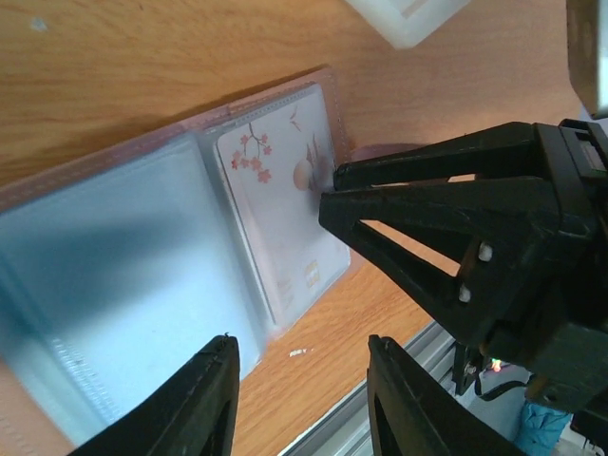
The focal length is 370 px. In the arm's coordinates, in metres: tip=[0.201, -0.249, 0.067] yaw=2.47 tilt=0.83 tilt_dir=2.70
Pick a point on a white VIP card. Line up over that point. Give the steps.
White VIP card: at (277, 156)
Spot straight below the gripper: (200, 295)
Offset right in the picture ≈ 0.039 m
Offset up in the picture ≈ 0.045 m
Picture right, in the arm's axes = (cos(yaw), sin(yaw)) = (cos(2.47), sin(2.47)) = (-0.783, 0.622)
Picture up, in the arm's axes = (-sin(yaw), cos(yaw)) = (-0.622, -0.783)
Move = offset right × picture right + offset up × picture up = 0.039 × (-0.783, 0.622) + 0.045 × (-0.622, -0.783) = (-0.059, -0.011) m
Target = tip + move = (0.201, -0.249) + (-0.059, -0.011) = (0.142, -0.260) m
Length of the move = √((-0.059)² + (-0.011)²) = 0.060 m
Already lined up (within 0.02 m)? 0.060 ≥ 0.02, so no
